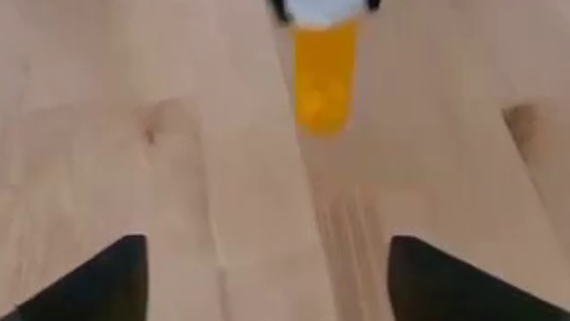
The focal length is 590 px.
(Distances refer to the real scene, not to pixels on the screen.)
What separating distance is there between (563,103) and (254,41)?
15.3 centimetres

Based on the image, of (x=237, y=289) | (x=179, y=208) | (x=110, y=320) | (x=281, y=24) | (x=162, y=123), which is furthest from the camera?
(x=281, y=24)

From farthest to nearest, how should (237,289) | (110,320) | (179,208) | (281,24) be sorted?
(281,24) > (179,208) > (237,289) > (110,320)

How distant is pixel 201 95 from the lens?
1.002 feet

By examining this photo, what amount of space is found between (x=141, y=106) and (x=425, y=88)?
143 millimetres

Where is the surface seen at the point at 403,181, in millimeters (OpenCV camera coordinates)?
(52, 9, 271)

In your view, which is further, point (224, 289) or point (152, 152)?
point (152, 152)

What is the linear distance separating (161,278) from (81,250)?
43 millimetres

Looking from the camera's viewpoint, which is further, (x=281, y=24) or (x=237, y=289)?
(x=281, y=24)

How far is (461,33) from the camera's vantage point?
1.018 feet

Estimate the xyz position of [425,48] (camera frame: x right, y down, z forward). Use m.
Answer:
(0.069, -0.056, 0.308)

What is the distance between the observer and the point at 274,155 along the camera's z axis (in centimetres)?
28.3

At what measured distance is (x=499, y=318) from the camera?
76 mm

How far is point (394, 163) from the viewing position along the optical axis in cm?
27.6

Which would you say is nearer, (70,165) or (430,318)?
(430,318)

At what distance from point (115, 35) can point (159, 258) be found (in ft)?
0.467

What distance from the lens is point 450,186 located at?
10.57 inches

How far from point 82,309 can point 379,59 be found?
255mm

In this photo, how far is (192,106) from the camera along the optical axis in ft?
0.992

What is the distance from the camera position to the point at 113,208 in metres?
0.276

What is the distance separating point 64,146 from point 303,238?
0.439 ft

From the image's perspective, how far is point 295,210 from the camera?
0.268 metres

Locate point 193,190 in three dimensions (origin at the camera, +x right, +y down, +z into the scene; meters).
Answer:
(-0.044, 0.014, 0.277)
